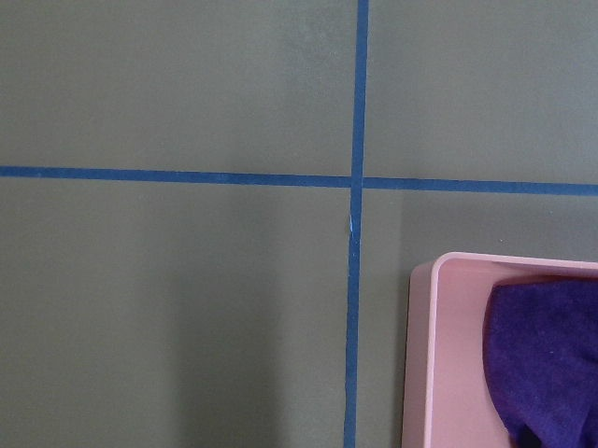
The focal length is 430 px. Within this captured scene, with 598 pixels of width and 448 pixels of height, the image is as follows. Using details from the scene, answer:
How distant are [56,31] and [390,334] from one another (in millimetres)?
416

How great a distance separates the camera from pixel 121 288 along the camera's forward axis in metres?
0.39

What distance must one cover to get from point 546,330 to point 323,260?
0.19m

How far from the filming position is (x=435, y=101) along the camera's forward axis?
1.277ft

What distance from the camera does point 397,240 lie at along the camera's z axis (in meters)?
0.38

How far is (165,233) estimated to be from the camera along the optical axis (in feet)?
1.28

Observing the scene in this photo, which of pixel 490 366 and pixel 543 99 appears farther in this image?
pixel 543 99

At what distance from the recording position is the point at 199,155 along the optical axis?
393 mm

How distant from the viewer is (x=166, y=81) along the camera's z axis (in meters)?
0.40

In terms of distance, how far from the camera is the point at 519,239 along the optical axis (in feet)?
1.24

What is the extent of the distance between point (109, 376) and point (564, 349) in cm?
38.5

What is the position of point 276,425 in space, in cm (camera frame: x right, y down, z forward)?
(-2.1, 17.6, 37.4)

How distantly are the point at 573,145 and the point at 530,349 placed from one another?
18.4 cm

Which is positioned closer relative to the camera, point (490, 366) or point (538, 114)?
point (490, 366)

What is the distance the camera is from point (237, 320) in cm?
38.1

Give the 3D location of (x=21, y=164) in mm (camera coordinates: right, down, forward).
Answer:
(-257, -54, 398)

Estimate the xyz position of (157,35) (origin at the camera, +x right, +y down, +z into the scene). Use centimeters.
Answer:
(-13.3, -17.5, 40.2)

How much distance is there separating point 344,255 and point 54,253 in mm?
262

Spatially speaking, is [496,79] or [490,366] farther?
[496,79]

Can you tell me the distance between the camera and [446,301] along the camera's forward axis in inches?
14.66

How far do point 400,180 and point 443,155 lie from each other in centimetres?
4.5
